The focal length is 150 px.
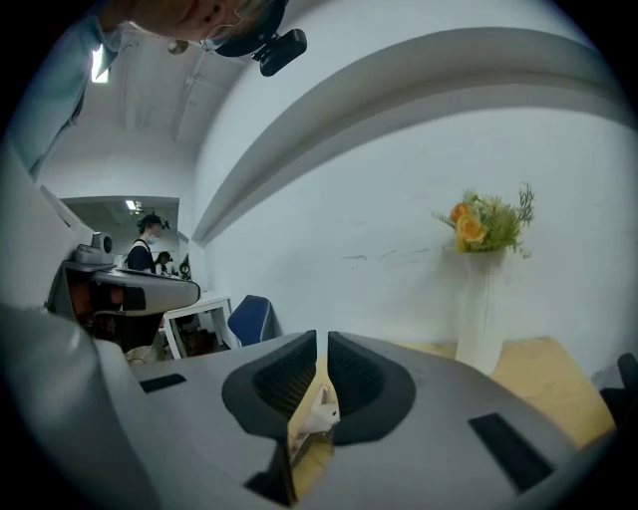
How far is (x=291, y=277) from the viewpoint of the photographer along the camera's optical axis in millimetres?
715

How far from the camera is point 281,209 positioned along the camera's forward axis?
2.456 feet

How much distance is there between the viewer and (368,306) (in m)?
0.481

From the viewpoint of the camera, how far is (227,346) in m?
1.503

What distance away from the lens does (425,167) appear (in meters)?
0.356

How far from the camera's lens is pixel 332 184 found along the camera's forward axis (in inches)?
21.91

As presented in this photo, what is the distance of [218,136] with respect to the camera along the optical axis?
980mm

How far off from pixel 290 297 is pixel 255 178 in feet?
2.568

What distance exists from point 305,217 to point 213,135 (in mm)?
1600

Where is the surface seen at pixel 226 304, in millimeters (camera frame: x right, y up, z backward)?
(-922, -480, -1286)

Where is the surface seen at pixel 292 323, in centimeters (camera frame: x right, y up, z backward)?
(-14.8, -35.1, -72.7)

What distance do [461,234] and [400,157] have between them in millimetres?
329

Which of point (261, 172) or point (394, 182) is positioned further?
point (261, 172)

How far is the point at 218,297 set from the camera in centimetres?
124.7

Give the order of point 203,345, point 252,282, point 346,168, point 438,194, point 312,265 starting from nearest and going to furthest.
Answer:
point 438,194
point 346,168
point 312,265
point 252,282
point 203,345

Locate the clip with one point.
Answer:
(322,406)

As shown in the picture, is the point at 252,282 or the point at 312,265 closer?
the point at 312,265

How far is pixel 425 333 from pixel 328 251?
0.431m
